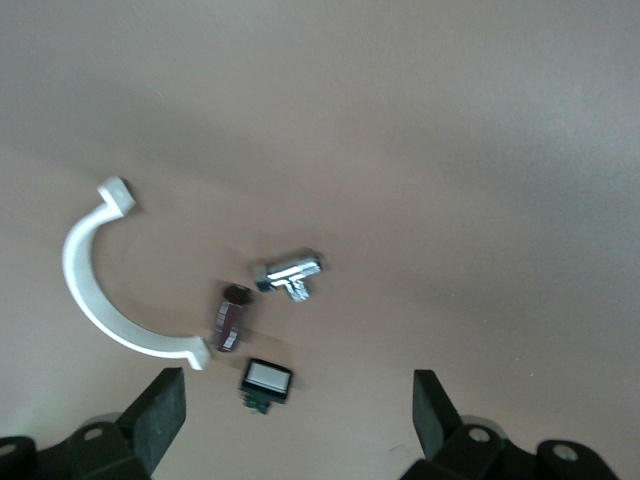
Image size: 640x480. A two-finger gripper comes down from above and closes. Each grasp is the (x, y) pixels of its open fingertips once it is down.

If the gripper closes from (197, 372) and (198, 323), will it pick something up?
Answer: No

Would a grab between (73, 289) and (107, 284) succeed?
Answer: Yes

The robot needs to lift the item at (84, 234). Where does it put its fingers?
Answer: [[68, 292], [118, 290]]

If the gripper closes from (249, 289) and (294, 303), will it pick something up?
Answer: No

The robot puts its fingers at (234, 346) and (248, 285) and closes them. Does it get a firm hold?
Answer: Yes

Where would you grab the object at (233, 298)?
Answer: [[212, 308], [257, 321]]

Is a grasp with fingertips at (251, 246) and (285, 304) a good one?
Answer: Yes

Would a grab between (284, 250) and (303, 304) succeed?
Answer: Yes

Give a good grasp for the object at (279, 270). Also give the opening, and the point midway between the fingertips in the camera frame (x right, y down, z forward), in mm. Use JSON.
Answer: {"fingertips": [[281, 252], [302, 304]], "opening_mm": 57, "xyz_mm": [-28, 32, 354]}

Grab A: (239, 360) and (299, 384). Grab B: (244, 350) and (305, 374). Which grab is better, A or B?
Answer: A

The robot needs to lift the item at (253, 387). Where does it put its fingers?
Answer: [[241, 363], [294, 387]]

